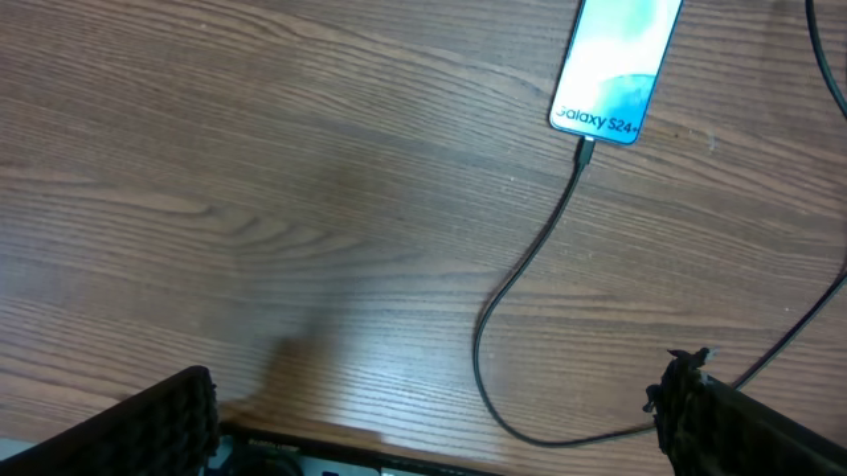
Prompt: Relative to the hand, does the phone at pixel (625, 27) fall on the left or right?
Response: right

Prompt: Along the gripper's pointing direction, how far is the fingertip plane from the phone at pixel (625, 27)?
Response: 29.9 cm

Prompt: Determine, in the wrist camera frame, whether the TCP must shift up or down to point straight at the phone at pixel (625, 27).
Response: up

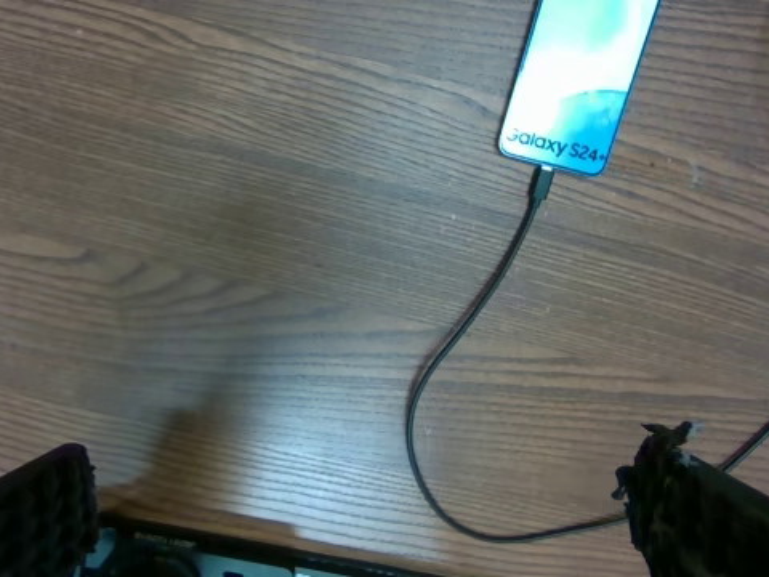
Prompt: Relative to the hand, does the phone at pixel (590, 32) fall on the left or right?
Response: right

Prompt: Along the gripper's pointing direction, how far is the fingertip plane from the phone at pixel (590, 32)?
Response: 29.9 cm

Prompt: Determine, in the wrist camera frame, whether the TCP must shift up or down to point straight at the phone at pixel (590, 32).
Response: up

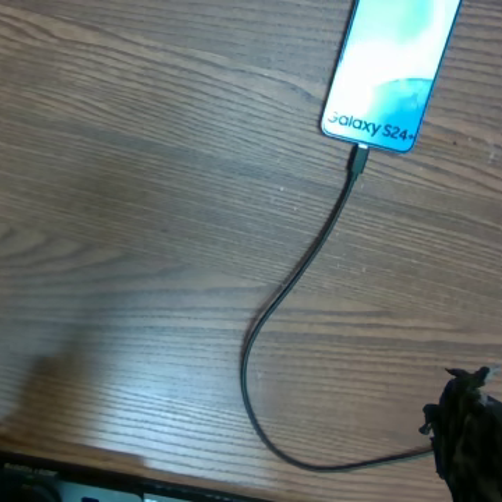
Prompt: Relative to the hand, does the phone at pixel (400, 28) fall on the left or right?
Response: right

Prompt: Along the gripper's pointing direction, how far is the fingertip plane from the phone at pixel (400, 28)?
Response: 29.9 cm

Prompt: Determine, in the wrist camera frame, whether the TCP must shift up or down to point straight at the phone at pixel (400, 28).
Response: up

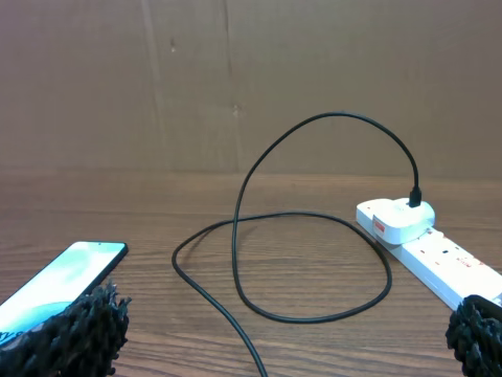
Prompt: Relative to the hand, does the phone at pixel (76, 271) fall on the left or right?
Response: left

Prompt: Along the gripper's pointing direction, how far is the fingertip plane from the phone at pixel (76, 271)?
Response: 23.3 cm

